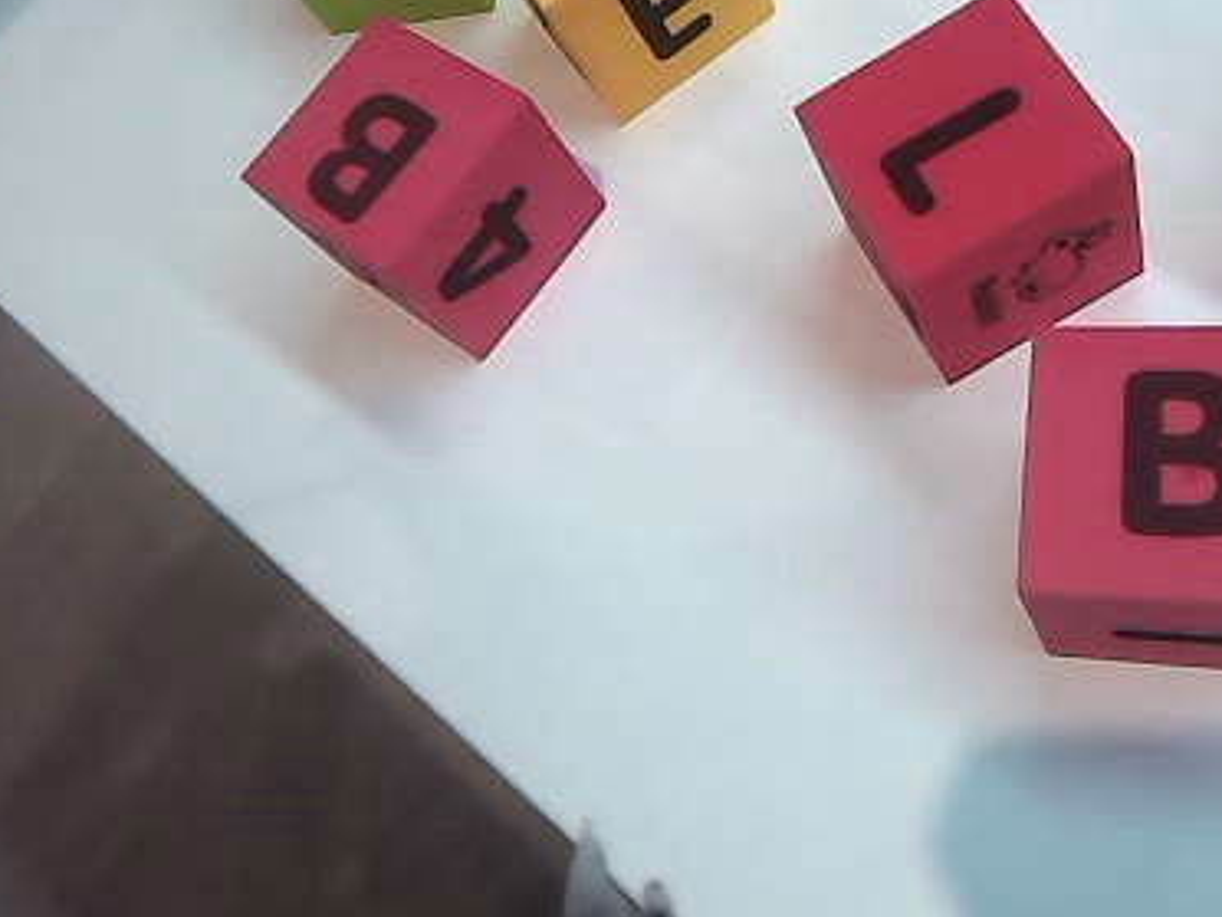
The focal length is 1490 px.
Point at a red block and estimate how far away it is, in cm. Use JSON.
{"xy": [1177, 442], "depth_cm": 26.0}
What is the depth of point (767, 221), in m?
0.361
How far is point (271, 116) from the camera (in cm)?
41.9
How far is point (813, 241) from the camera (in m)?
0.355
